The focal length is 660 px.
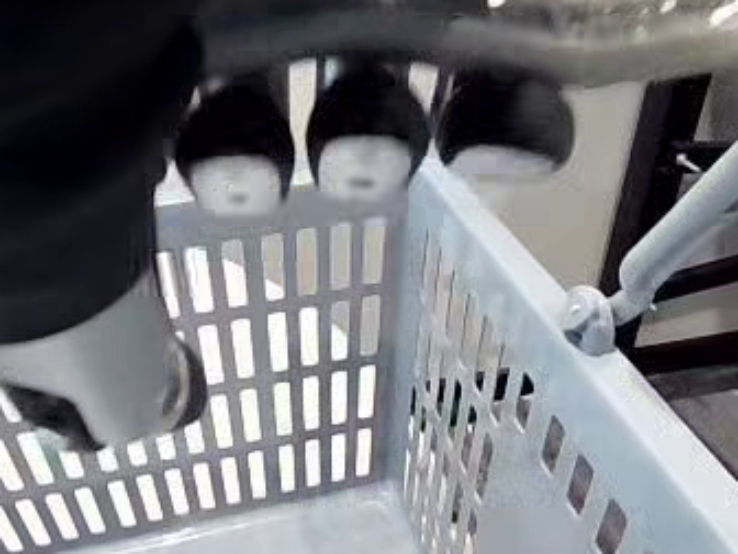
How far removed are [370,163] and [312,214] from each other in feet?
0.626

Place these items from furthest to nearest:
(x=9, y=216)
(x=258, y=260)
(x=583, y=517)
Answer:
1. (x=258, y=260)
2. (x=583, y=517)
3. (x=9, y=216)

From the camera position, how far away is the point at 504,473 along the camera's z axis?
0.829 ft

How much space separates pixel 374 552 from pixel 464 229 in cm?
20.9

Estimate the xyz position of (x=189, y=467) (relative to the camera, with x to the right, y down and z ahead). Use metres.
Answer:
(-0.097, 0.103, 0.357)

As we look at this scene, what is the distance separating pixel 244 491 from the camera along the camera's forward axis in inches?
14.93

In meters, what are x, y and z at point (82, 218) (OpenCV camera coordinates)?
(-0.030, -0.006, 0.065)

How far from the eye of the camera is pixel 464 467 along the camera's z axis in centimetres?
28.8

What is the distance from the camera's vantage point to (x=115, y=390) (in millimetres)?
92

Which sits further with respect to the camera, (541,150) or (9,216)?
(541,150)

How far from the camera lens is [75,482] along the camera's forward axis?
33.4 centimetres

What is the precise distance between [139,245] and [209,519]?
0.340 meters

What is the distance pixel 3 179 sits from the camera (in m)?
0.057

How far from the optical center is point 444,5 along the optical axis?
0.085 metres

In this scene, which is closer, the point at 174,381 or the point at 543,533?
the point at 174,381

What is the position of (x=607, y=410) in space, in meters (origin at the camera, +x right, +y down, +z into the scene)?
(0.060, 0.034, 0.189)

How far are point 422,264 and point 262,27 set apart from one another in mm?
217

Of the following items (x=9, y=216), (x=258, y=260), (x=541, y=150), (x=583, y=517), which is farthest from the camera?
(x=258, y=260)

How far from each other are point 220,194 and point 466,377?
18.2cm

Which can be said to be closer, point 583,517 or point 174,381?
point 174,381

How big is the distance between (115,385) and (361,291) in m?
0.233

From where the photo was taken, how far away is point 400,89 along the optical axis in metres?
0.105

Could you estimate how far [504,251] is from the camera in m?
0.230
